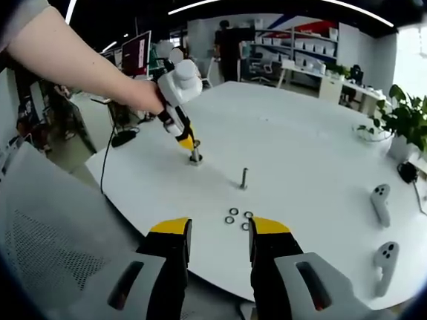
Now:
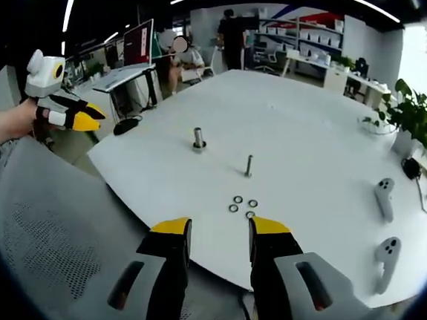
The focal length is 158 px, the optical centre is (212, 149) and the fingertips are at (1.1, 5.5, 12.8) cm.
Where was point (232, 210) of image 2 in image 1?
[229, 221]
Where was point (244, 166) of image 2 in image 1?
[240, 179]
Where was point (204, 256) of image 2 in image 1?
[202, 266]
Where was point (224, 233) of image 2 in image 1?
[221, 244]
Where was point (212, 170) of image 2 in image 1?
[208, 182]
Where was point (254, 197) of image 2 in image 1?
[249, 208]
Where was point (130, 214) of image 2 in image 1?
[128, 226]
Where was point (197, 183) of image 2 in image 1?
[194, 195]
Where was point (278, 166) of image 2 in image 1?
[273, 177]
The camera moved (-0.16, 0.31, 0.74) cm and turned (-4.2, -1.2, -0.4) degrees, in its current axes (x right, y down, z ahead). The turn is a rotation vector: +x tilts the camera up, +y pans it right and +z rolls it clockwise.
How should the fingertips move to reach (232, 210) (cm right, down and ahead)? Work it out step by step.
Match in image 1: (229, 221)
Lens distortion: small
With the camera's turn undone = (229, 221) rotated by (4.2, 1.2, 0.4) degrees = (231, 208)
Shift in y = 208 - 210 = -2 px, too small to triangulate
Depth by eye ≈ 27.3 cm
Right of the camera ≈ 3.7 cm
Down from the camera ≈ 11.1 cm
From the fingertips = (right, down, depth) - fingertips = (3.7, 11.1, 27.3) - (1.1, 5.5, 12.8) = (2.6, 5.6, 14.5) cm
Between the fingers? no
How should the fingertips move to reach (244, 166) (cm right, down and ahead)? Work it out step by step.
Match in image 1: (240, 179)
Lens distortion: small
With the camera's turn undone = (240, 179) rotated by (4.2, 1.2, 0.4) degrees = (243, 167)
Shift in x = 243 - 244 = -1 px, too small to triangulate
Depth by eye ≈ 35.4 cm
Right of the camera = (x - centre x) · depth / focal length = (244 - 212) · 35.4 / 158 = 7.2 cm
Down from the camera = (y - centre y) · depth / focal length = (166 - 149) · 35.4 / 158 = 3.8 cm
From the fingertips = (right, down, depth) - fingertips = (7.2, 3.8, 35.4) - (1.1, 5.5, 12.8) = (6.1, -1.7, 22.6) cm
Between the fingers? no
